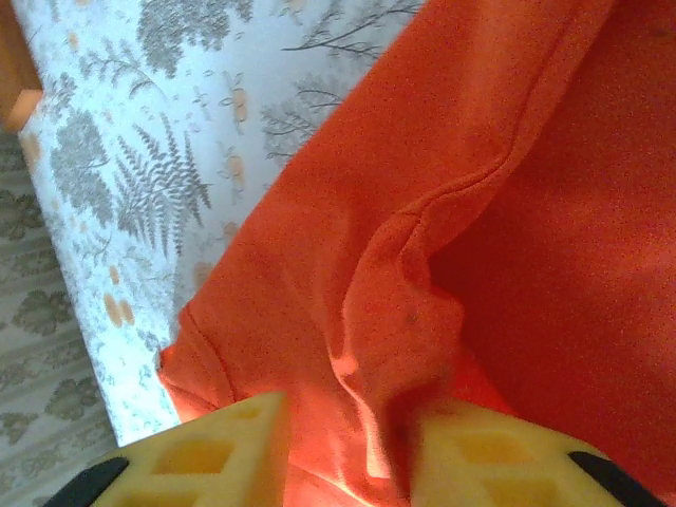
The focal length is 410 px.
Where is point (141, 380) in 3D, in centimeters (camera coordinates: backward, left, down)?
(-44.1, 21.6, 13.7)

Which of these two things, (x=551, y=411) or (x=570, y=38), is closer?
(x=570, y=38)

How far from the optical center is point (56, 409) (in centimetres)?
59.8

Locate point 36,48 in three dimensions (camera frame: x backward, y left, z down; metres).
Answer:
(-0.369, 0.276, -0.186)

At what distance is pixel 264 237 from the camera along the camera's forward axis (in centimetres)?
20.2

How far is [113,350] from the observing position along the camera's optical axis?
0.475 metres

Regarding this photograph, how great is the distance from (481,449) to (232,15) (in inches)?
8.27

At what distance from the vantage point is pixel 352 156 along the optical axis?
16.6 centimetres

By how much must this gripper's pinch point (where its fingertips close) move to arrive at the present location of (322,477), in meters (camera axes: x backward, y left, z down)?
(-0.153, 0.012, 0.100)

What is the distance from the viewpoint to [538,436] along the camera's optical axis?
0.222 feet

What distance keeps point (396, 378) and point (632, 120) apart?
9.4 cm

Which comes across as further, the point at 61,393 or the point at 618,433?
the point at 61,393

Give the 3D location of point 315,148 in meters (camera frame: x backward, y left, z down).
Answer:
(-0.174, 0.011, -0.044)

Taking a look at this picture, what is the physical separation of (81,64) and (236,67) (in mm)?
196

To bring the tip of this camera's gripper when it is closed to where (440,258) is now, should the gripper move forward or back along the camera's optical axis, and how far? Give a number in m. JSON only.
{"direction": "forward", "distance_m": 0.063}

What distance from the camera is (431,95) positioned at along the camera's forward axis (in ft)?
0.459

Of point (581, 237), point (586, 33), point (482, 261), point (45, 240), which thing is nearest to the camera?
point (586, 33)

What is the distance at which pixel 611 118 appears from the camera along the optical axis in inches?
4.44

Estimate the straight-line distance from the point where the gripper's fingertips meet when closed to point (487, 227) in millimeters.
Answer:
83

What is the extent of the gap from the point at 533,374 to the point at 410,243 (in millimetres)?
79

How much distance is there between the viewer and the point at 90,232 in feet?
1.357

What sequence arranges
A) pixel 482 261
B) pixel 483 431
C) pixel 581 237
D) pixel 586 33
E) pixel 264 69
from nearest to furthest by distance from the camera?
pixel 483 431, pixel 586 33, pixel 581 237, pixel 482 261, pixel 264 69

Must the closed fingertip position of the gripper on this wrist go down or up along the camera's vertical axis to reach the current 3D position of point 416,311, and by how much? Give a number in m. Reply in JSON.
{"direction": "up", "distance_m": 0.022}

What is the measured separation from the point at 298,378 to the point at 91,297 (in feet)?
1.174

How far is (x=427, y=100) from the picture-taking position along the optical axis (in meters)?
0.141

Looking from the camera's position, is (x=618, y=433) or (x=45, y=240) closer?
(x=618, y=433)

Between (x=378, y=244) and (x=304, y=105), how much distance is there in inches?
3.96
